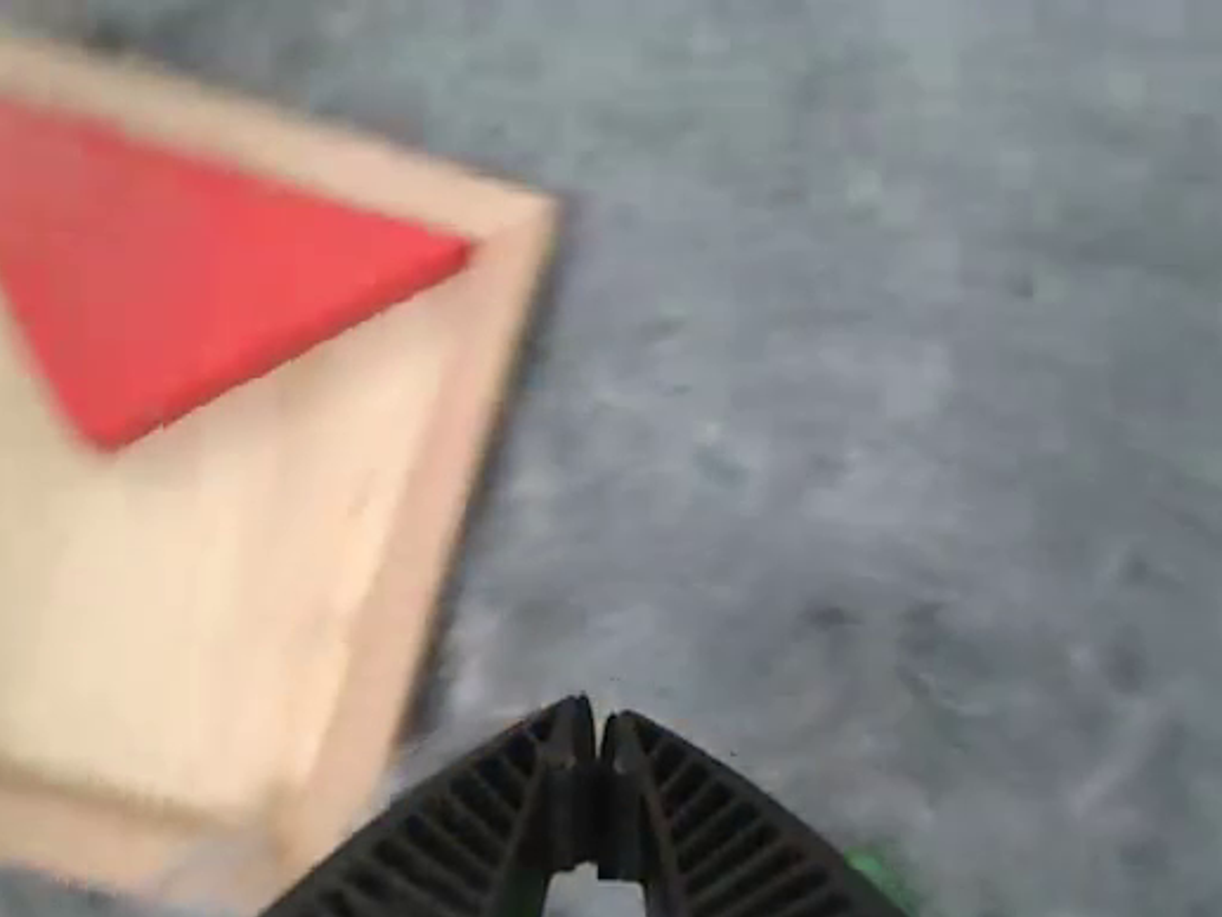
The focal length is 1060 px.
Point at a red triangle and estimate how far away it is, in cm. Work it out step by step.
Pixel: (164, 272)
Endpoints: (94, 440), (186, 157)
Size in the image = sqrt((186 - 94)^2 + (440 - 157)^2) = 298 px
Real size: about 4.8 cm
Distance = focal length * real size / size in the image = 1060 * 4.8 / 298 = 17.1 cm
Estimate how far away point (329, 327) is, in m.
0.17
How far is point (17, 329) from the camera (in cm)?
16.9
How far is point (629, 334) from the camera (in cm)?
18.4
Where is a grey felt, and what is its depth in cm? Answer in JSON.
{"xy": [951, 466], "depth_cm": 18.7}
